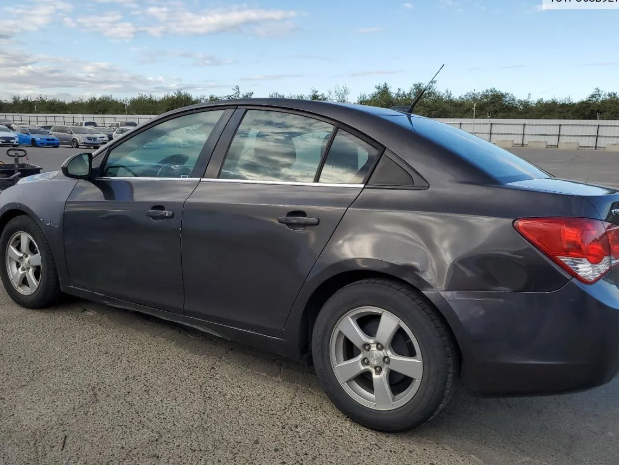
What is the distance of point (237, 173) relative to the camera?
3.37 metres

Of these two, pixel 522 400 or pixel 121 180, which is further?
pixel 121 180

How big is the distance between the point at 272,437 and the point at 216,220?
123cm

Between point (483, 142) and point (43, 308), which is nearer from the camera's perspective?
point (483, 142)

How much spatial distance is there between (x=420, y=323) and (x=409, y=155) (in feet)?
2.72

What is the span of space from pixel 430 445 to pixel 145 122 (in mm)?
2745

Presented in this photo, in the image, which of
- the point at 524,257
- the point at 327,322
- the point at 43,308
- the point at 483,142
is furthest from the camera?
the point at 43,308

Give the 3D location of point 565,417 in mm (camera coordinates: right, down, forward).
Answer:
(1378, 996, 3015)

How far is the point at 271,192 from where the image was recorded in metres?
3.13

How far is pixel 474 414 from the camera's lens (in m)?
3.04

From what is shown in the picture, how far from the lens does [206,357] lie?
3694 millimetres

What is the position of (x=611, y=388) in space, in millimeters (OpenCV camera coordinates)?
(1812, 933, 3355)

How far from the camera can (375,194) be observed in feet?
9.23

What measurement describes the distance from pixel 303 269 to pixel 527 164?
5.37ft

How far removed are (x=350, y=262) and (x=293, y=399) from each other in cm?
92

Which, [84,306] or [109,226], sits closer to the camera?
[109,226]

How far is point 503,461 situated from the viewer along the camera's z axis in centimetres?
257

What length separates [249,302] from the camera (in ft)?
10.4

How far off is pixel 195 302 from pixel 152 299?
374 millimetres

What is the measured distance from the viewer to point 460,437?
9.18ft

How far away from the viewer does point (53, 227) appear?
13.6ft

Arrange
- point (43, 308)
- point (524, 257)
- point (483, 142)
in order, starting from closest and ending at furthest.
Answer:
1. point (524, 257)
2. point (483, 142)
3. point (43, 308)

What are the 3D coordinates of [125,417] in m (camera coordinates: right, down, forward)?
(-0.94, 0.94, 2.89)
